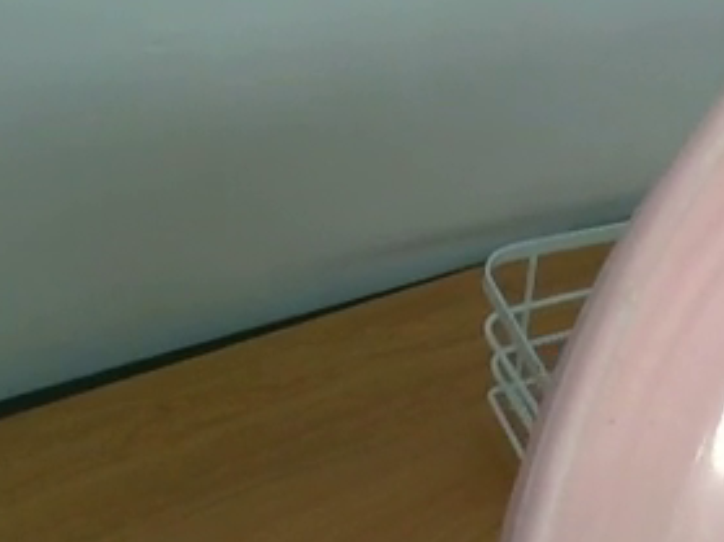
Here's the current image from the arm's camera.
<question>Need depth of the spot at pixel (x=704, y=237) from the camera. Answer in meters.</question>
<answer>Around 0.12 meters</answer>
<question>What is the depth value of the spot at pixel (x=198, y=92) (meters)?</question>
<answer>Around 0.48 meters</answer>
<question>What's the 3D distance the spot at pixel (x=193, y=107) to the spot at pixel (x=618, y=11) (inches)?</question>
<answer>Around 10 inches</answer>
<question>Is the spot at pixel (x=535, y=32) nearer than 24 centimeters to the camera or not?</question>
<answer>No</answer>
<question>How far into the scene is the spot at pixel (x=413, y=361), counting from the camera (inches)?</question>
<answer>Around 23 inches</answer>
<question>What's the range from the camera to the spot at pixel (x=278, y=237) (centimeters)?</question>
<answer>Around 57 centimeters</answer>
